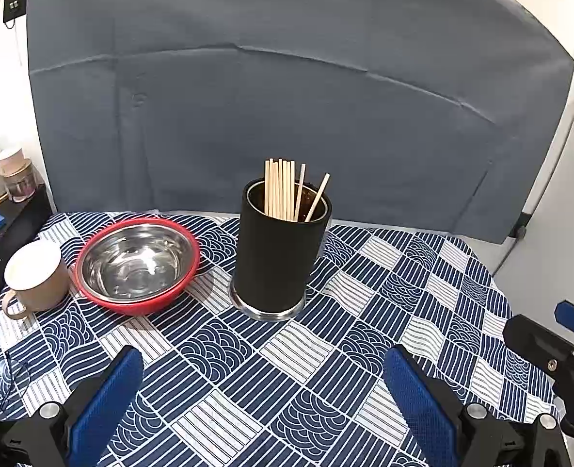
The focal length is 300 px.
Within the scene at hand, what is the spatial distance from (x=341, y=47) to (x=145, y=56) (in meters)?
0.302

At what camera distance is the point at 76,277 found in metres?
0.319

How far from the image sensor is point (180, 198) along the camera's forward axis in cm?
53.9

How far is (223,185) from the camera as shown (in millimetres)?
537

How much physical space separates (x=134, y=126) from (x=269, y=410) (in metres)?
0.476

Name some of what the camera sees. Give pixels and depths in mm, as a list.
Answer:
- beige mug (38, 278): 290 mm
- black cylindrical holder (280, 258): 345 mm
- grey backdrop (287, 93): 445 mm

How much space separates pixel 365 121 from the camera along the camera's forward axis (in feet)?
1.610

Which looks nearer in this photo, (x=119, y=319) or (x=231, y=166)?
(x=119, y=319)

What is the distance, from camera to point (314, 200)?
1.236 ft

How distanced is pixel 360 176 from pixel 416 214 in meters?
0.181

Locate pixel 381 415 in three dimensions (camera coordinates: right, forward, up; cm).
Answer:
(12.5, 31.2, -22.3)

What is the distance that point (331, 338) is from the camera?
39.5cm

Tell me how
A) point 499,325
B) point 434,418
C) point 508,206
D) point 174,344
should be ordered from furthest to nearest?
1. point 508,206
2. point 499,325
3. point 174,344
4. point 434,418

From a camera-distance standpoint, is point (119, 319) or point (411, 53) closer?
point (119, 319)

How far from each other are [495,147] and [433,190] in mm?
195

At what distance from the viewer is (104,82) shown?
0.377 metres

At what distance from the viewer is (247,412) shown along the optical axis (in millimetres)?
291

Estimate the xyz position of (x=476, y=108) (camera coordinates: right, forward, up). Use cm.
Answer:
(38.8, 48.2, 26.1)
